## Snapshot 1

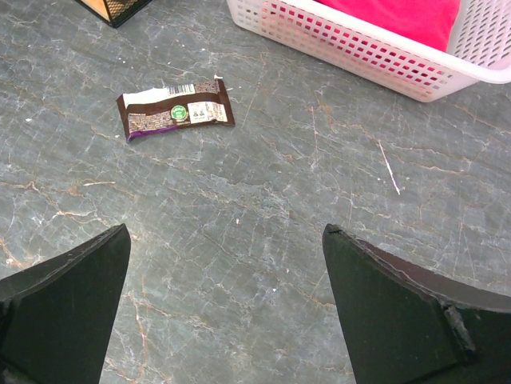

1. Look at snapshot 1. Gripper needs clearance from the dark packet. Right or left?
right
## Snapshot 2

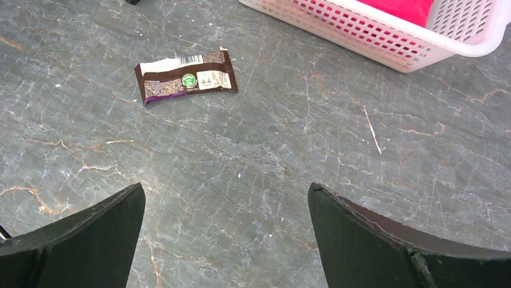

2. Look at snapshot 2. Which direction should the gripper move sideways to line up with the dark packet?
left
